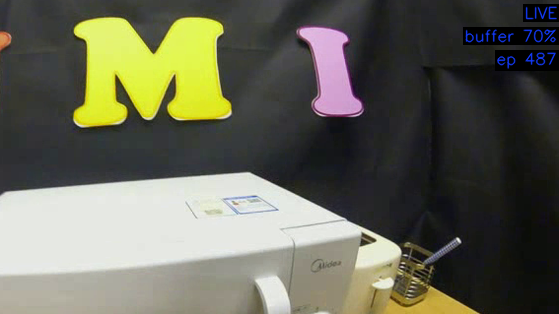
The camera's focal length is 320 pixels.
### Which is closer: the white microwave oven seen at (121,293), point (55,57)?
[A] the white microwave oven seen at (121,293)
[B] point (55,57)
[A]

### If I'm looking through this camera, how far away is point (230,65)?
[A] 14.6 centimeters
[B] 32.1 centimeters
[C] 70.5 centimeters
[C]

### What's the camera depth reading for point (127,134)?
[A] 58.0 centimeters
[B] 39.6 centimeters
[A]

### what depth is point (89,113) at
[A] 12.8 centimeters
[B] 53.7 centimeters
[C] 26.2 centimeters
[B]

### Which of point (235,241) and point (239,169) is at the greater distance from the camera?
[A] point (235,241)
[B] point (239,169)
[B]

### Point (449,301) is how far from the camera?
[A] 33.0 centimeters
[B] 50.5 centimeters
[B]

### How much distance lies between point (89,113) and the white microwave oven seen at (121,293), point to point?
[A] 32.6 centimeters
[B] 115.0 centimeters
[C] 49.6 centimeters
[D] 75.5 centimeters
[C]

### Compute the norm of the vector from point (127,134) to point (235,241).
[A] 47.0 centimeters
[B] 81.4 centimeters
[A]

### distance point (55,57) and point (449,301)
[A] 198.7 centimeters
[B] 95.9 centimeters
[B]

